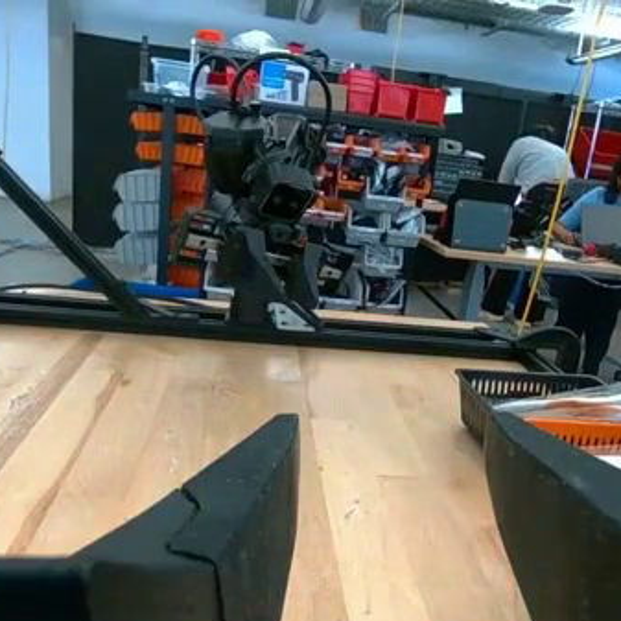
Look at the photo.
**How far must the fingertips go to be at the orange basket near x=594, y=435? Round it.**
17 in

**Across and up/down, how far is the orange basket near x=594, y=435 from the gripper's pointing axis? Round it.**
8 in right, then 8 in down

